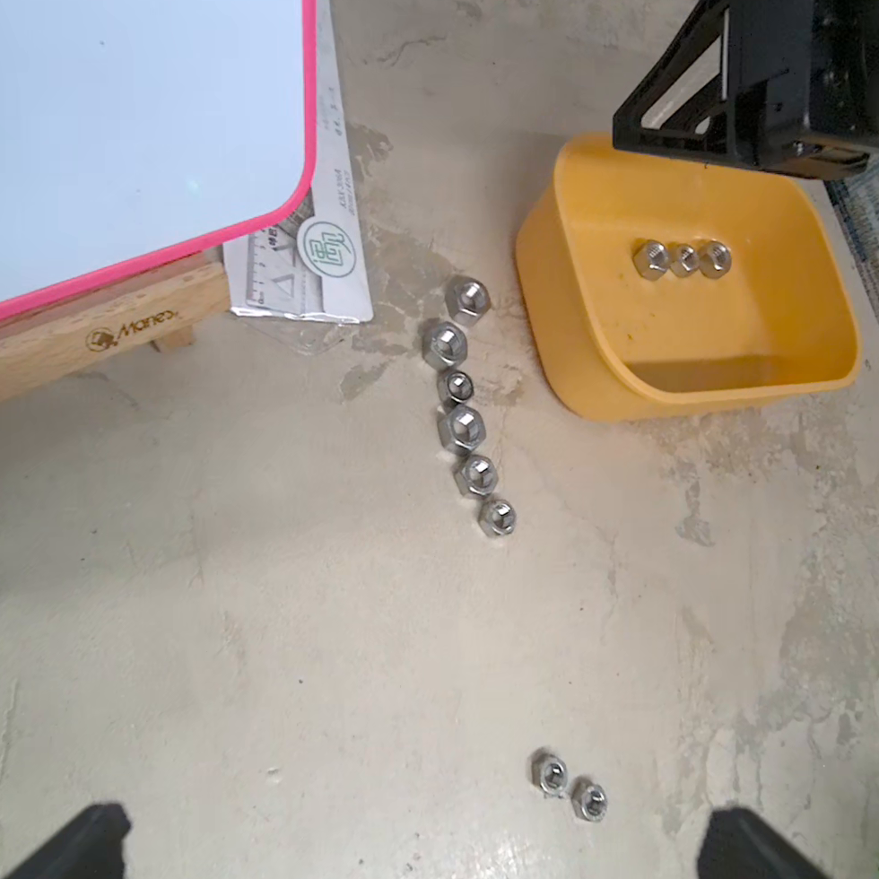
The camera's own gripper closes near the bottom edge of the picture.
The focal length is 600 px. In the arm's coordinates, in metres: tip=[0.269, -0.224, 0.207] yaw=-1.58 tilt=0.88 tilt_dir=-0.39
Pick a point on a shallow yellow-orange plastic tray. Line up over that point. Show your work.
Shallow yellow-orange plastic tray: pixel (699, 343)
Spot straight below the gripper: (251, 761)
Gap right in the picture ≈ 0.293 m
Gap up in the picture ≈ 0.256 m
Picture right, in the arm's axes = (cos(yaw), sin(yaw)) = (cos(-1.58), sin(-1.58)) = (-0.009, -1.000)
Picture up, in the arm's axes = (-sin(yaw), cos(yaw)) = (1.000, -0.009)
Move = gap right × picture right + gap up × picture up = 0.293 × (-0.009, -1.000) + 0.256 × (1.000, -0.009) = (0.253, -0.295) m
New position = tip + move = (0.269, -0.224) + (0.253, -0.295) = (0.522, -0.519) m
Distance to move = √(0.253² + (-0.295)²) = 0.389 m
Already lined up (within 0.02 m)? 0.389 ≥ 0.02, so no
